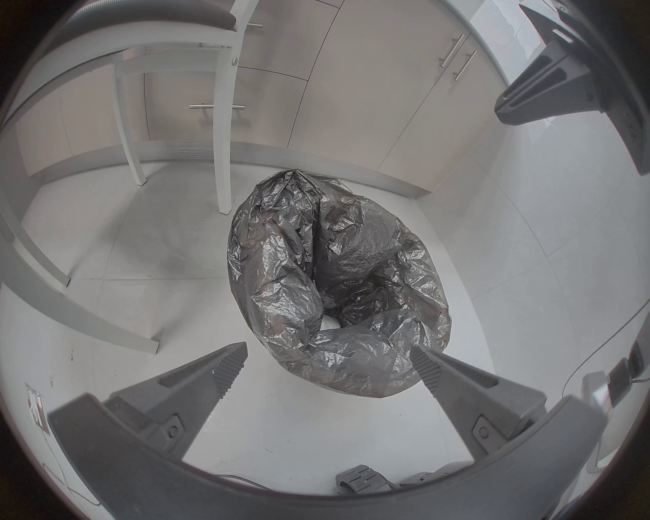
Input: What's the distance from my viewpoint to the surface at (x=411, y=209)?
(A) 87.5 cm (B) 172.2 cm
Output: (A)
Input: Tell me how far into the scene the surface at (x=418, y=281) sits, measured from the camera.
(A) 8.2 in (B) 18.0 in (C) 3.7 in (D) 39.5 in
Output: (A)
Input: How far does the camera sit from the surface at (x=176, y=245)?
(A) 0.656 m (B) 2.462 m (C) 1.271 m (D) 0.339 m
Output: (D)
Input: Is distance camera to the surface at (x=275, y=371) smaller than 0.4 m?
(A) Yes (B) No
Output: (A)
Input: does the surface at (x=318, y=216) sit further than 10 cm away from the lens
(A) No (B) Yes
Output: (B)
